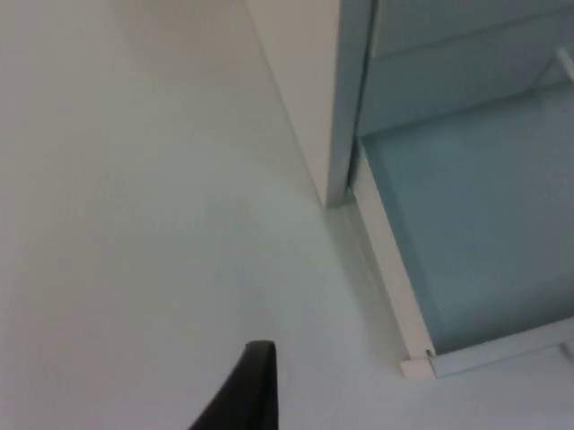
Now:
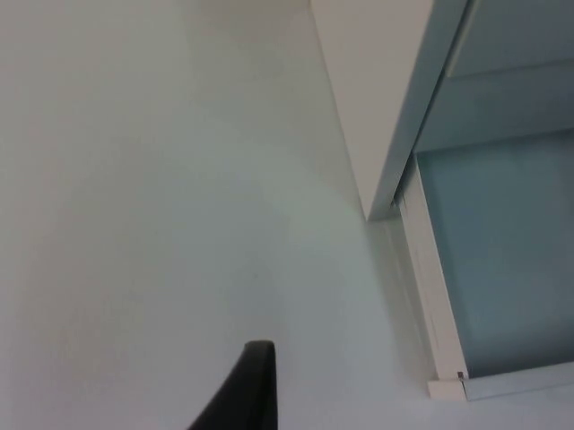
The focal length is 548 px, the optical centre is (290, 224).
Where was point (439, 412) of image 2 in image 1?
[410, 392]
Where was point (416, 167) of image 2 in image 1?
[362, 151]
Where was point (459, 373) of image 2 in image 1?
[427, 351]
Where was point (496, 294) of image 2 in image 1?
[457, 268]
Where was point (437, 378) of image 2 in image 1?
[408, 358]
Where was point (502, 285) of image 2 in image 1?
[462, 258]
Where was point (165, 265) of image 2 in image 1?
[124, 275]
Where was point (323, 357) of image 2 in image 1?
[291, 350]
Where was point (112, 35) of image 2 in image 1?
[50, 45]
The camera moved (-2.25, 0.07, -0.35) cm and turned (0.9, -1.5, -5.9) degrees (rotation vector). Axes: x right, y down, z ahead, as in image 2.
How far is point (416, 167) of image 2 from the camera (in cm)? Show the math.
In image 1: (362, 151)
Lens distortion: small
Without the rotation = (362, 151) rotated by (-0.9, 1.5, 5.9) degrees = (383, 168)
Disparity in x = 383 - 416 = -33 px
Pixels from centre = 383 - 290 = 93 px
Depth = (focal length * move right - pixels from centre * move ahead) / disparity = (548 * (-2.25) - 93 * (-0.35)) / (-33) = (-1233 - (-32.55)) / (-33) = -1200.45 / (-33) = 36.4 cm
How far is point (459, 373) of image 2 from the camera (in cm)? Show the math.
In image 1: (427, 351)
Lens distortion: small
Without the rotation = (427, 351) rotated by (-0.9, 1.5, 5.9) degrees = (428, 375)
Disparity in x = 428 - 459 = -31 px
Pixels from centre = 428 - 290 = 138 px
Depth = (focal length * move right - pixels from centre * move ahead) / disparity = (548 * (-2.25) - 138 * (-0.35)) / (-31) = (-1233 - (-48.3)) / (-31) = -1184.7 / (-31) = 38.2 cm
